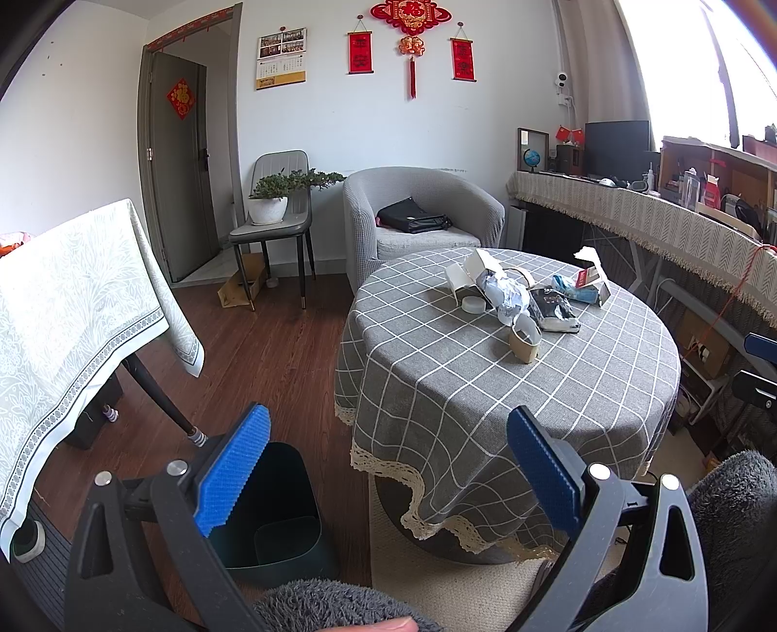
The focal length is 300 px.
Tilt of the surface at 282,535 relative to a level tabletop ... 2 deg
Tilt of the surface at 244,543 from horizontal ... 84 deg
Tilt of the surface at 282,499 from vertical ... 4 deg
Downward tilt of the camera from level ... 29 deg
